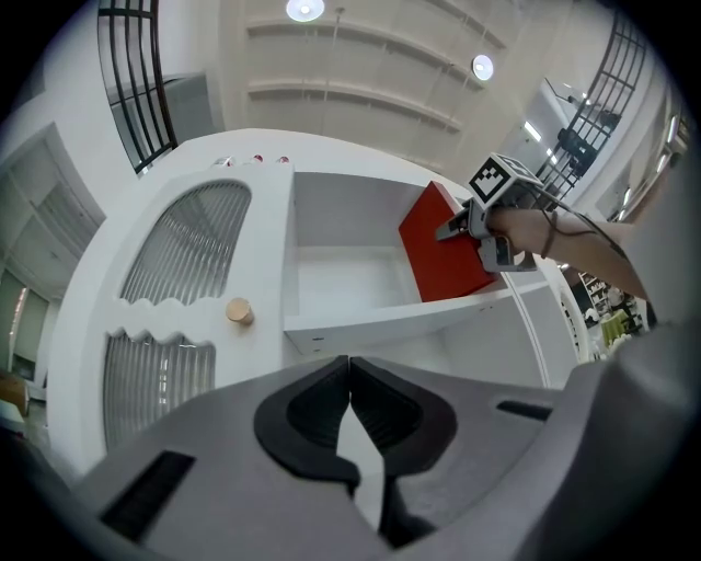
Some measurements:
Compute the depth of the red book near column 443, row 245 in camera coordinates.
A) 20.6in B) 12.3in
B
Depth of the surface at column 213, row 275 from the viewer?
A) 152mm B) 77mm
A
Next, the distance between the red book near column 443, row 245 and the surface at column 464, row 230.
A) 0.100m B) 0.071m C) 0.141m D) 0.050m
B
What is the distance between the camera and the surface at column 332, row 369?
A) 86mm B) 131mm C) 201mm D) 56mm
A
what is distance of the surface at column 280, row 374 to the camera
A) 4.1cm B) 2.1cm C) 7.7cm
C
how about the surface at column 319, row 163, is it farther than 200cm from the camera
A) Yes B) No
B
